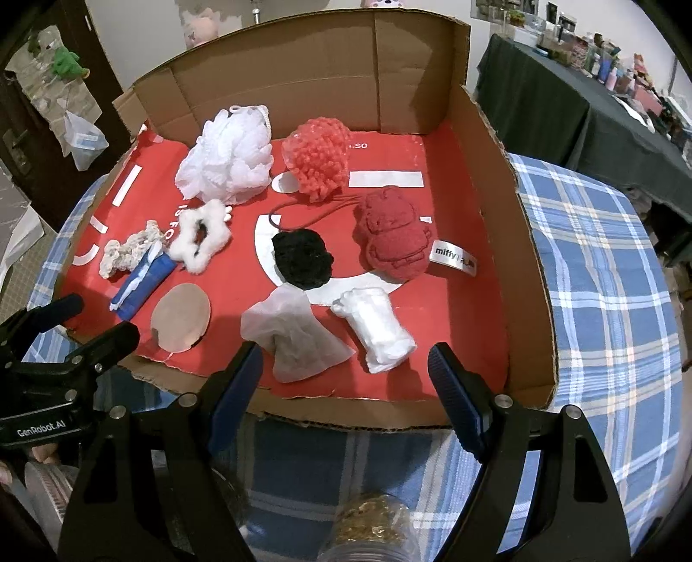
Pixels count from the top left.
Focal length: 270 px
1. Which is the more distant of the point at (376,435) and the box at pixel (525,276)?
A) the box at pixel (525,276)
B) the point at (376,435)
B
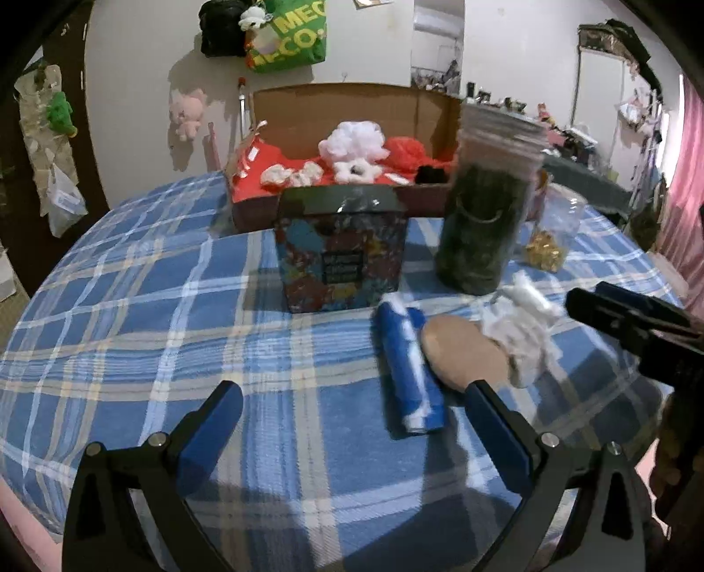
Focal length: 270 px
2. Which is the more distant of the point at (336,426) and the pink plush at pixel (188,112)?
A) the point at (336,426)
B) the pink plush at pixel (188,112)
B
